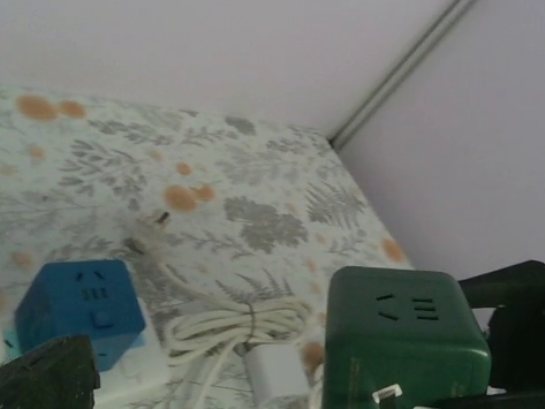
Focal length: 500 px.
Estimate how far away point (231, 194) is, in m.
0.644
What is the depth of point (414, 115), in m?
0.867
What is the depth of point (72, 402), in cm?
8.8
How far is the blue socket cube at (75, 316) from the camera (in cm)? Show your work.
Physical span ≈ 8.3 cm
Endpoints: (15, 319), (140, 313)
Span in the image = √((140 − 15)² + (319 − 313)²) = 125 px
Depth = focal length × physical span ÷ span in the image = 500 × 8.3 ÷ 125 = 33.2 cm
